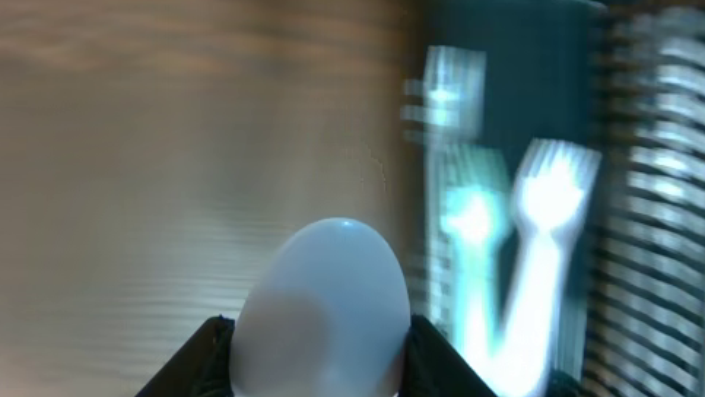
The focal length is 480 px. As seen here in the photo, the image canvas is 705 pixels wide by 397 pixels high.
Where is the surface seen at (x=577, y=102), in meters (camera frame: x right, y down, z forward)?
(0.126, -0.055, 0.277)

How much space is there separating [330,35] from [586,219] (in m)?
0.181

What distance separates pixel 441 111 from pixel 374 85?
1.62 inches

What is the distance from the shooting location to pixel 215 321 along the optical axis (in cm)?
8.8

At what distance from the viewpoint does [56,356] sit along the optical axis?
263mm

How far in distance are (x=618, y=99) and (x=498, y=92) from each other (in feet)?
0.199

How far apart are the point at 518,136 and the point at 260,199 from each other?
15.2 centimetres

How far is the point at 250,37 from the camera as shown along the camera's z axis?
0.820 feet

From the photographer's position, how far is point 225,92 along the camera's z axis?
253 mm

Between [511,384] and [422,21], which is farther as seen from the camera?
[511,384]

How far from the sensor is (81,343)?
264 millimetres

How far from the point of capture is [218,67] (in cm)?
25.0

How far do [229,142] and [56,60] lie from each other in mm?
102

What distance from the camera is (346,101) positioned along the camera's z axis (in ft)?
0.866

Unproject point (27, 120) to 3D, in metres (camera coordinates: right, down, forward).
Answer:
(-0.176, -0.042, 0.239)

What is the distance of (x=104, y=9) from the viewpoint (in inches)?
9.28

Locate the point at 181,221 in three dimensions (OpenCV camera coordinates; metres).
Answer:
(-0.097, 0.013, 0.261)

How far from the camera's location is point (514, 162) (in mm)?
281

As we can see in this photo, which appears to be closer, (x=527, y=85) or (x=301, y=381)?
(x=301, y=381)

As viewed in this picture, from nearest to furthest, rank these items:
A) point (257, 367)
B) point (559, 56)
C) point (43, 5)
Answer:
point (257, 367), point (43, 5), point (559, 56)

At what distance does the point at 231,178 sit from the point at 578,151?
0.197 meters

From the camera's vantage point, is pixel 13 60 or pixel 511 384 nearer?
pixel 13 60

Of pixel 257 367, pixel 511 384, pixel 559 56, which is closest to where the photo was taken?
pixel 257 367
